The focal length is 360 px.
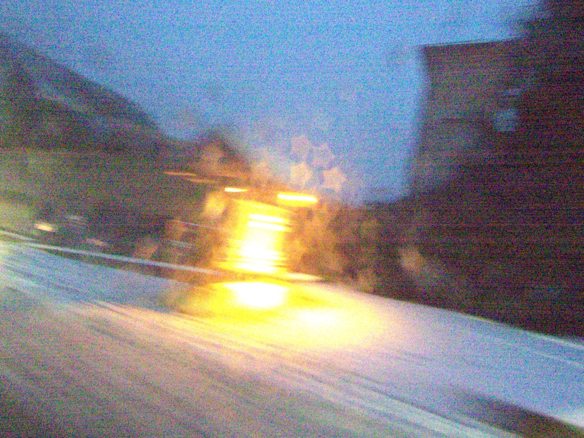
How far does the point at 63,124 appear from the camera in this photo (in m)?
15.7

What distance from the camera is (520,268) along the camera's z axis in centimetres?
704

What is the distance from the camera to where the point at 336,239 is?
10.7 m

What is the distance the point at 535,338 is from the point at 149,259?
887 centimetres

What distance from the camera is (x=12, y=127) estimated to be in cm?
1714

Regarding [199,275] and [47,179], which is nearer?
[199,275]

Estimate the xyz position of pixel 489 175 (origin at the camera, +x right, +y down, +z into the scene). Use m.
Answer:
(5.47, -1.17, 10.15)

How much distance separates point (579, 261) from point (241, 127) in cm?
677

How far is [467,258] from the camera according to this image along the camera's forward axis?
8.19 m

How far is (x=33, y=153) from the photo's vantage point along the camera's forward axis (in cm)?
1718

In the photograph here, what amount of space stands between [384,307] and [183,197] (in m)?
8.42

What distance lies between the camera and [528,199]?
9.47 meters

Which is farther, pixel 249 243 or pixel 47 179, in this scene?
pixel 47 179

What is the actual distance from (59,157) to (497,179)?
16854 millimetres

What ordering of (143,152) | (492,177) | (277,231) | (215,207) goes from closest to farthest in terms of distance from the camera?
(277,231), (492,177), (215,207), (143,152)

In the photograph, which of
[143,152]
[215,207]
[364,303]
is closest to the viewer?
[364,303]

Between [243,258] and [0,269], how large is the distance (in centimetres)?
416

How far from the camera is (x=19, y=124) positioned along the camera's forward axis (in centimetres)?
1690

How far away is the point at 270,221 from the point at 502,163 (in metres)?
6.68

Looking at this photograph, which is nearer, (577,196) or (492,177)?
(577,196)

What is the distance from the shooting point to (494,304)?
8.86 meters

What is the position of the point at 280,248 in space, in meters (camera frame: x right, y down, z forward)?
(-0.24, 0.55, 7.14)

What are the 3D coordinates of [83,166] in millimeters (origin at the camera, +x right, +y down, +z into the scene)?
(-8848, -2118, 15101)
